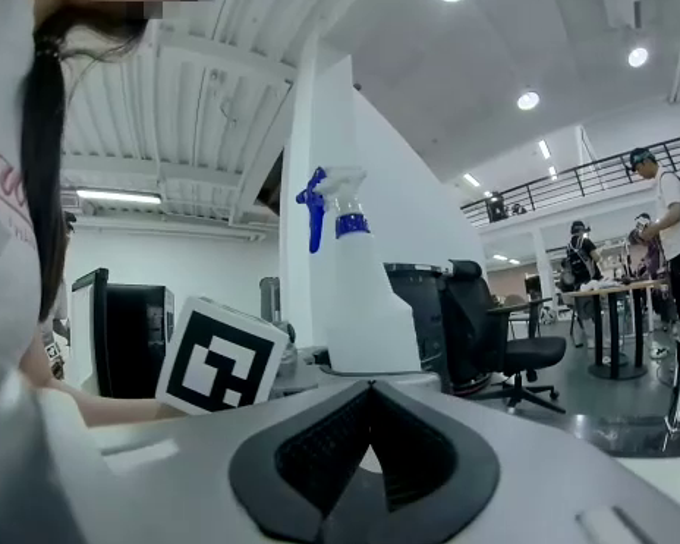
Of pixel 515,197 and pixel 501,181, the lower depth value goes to pixel 515,197.
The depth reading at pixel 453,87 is 3.56 m.
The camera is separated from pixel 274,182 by 2.68 m.
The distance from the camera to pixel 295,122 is 0.95 m.
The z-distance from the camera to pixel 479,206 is 5.49 m.
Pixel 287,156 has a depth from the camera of 1.78 m.
